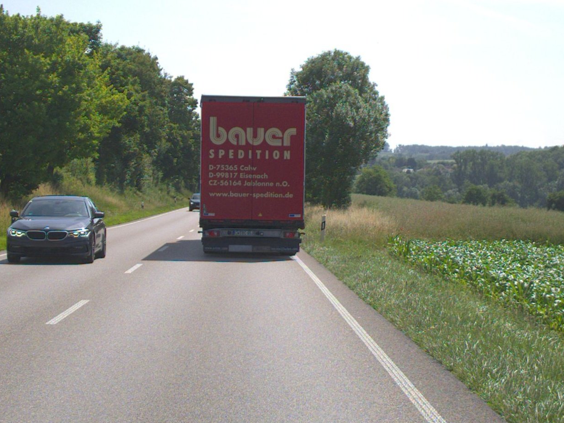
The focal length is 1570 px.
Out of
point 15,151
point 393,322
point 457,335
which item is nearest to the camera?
point 457,335

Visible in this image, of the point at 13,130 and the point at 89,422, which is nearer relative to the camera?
the point at 89,422

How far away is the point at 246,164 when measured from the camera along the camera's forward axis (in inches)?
1475

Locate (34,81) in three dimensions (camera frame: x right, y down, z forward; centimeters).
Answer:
(-1001, -524, 6355)

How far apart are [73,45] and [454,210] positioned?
17290 mm

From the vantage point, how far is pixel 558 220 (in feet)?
196

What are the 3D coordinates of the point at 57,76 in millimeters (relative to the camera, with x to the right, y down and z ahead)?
(-9093, -5420, 63533)

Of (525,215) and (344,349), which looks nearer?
(344,349)

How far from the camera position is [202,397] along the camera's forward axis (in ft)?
38.6

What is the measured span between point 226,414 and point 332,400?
128 cm

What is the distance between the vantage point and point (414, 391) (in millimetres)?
12331

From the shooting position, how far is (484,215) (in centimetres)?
6047

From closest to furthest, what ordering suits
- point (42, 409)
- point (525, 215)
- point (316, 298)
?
1. point (42, 409)
2. point (316, 298)
3. point (525, 215)

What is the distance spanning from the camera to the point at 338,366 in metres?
14.1

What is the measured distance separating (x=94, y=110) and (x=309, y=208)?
28.4 metres

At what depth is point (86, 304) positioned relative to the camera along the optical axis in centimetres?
2106

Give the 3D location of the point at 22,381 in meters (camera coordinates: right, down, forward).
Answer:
(-2.07, 1.35, 12.54)

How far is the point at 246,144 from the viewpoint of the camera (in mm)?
37446

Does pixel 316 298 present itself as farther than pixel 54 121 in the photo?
No

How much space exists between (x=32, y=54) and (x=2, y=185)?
5.66 metres

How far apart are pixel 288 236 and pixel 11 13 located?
93.3 feet

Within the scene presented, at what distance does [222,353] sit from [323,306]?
666cm

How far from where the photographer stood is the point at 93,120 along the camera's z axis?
6448 cm
